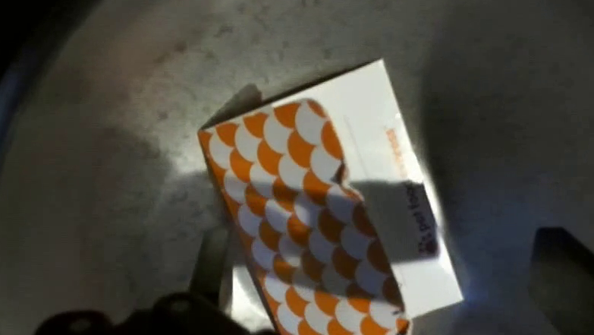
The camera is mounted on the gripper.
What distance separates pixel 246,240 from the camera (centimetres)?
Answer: roughly 19.4 centimetres
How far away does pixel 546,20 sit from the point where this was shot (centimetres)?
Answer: roughly 14.5 centimetres
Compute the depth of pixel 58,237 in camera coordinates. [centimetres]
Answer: roughly 15.9 centimetres
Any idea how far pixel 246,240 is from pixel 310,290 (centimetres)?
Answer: roughly 2.8 centimetres
